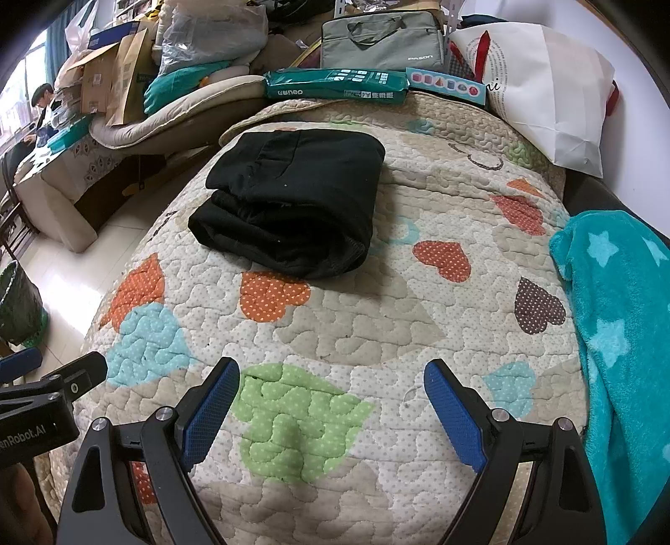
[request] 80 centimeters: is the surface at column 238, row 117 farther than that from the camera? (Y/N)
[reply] N
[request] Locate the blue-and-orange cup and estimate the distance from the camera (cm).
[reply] not in this picture
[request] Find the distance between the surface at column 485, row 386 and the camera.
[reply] 16.9 centimeters
